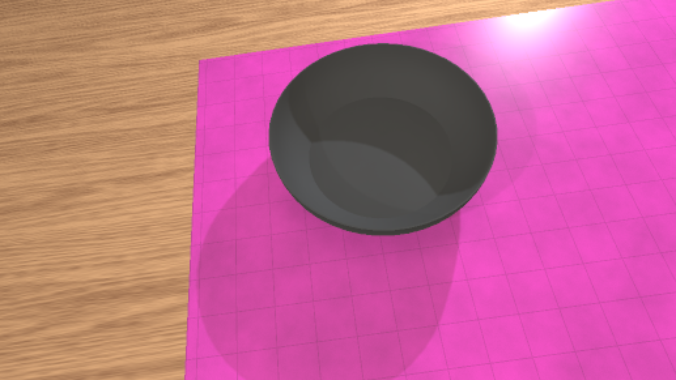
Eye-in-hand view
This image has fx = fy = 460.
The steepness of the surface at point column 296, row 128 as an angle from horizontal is 45°.
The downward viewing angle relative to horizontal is 62°.
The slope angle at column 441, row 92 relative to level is 49°.
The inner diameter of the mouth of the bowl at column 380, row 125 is 22.9 cm.
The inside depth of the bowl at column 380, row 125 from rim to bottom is 5.4 cm.
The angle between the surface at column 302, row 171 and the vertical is 53°.
